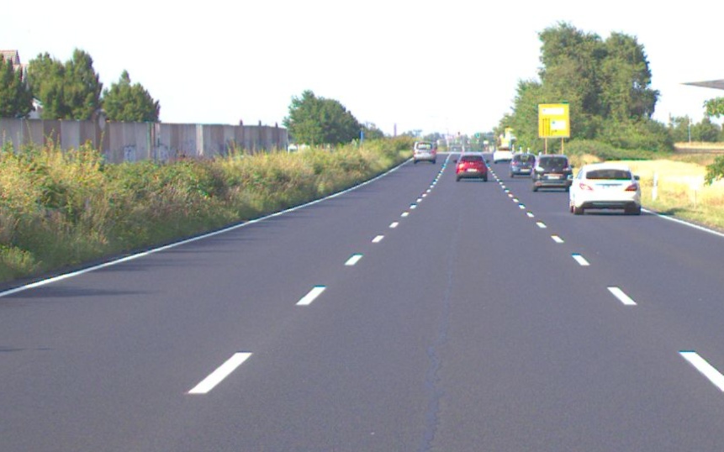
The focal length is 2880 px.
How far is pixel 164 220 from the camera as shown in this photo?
172 ft

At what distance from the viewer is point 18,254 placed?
3772 cm

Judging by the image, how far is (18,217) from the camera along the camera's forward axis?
1569 inches

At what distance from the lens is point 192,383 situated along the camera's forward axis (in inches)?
774

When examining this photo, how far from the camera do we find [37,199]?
4081 cm

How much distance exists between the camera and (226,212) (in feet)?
213

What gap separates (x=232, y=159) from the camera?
75618mm

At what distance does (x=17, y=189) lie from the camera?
40.8 metres
